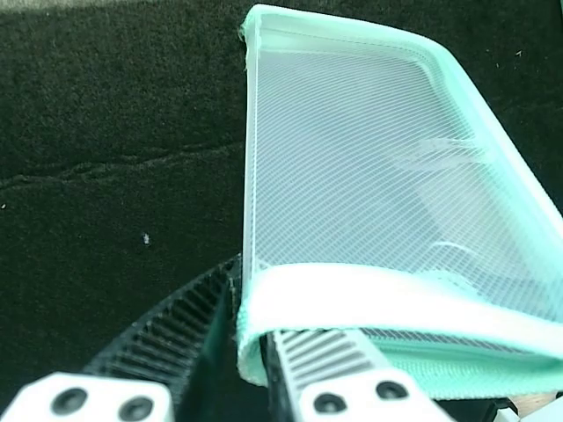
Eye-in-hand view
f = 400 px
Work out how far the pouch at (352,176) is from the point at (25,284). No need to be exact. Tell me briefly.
Best guess: 23 cm.
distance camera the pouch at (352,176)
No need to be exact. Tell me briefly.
20 cm.
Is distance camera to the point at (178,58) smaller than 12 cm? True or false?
false
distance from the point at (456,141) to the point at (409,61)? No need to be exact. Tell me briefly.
Roughly 6 cm in a straight line.
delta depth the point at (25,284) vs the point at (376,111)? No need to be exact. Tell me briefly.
By about 4 cm.
